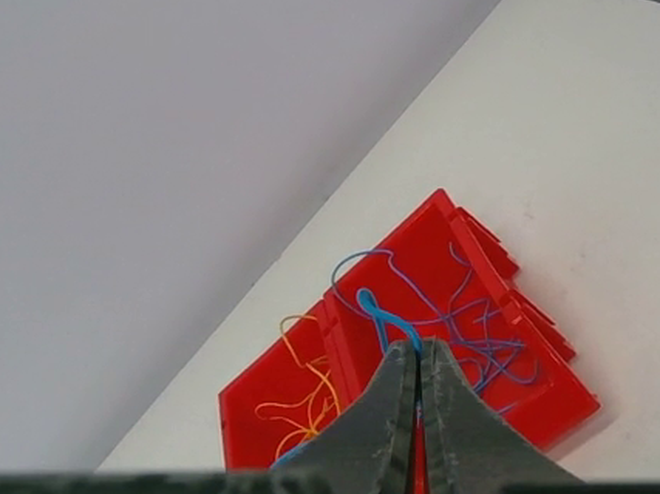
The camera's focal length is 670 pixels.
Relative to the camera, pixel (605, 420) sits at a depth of 36 cm.
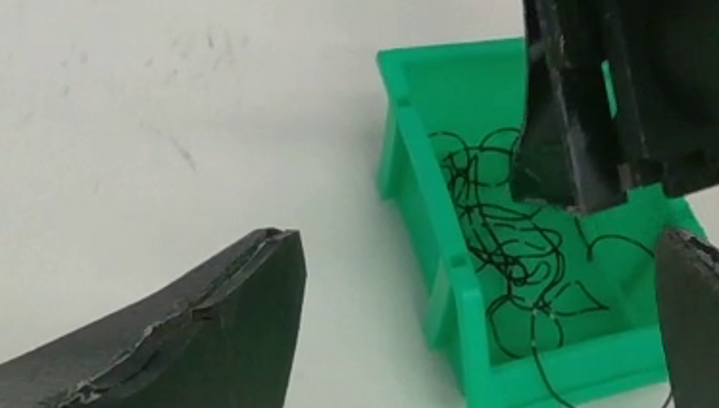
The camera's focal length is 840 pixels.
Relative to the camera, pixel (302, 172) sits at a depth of 47 cm.
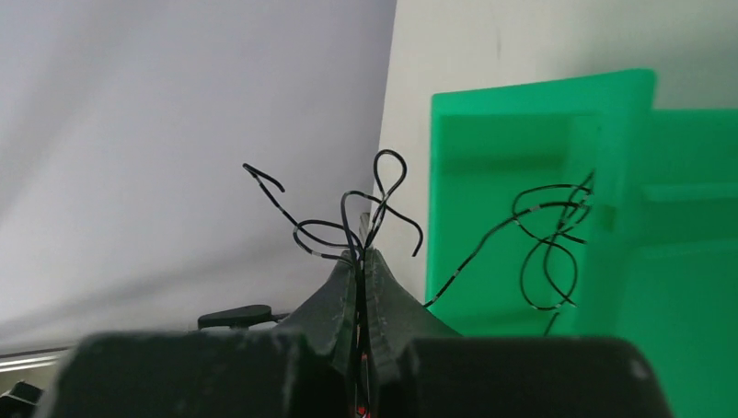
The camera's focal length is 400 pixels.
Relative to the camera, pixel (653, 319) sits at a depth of 11 cm.
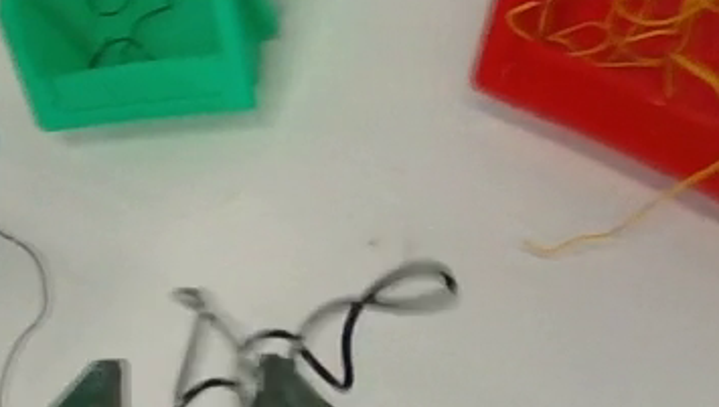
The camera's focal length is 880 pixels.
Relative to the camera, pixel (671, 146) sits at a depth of 36 cm.
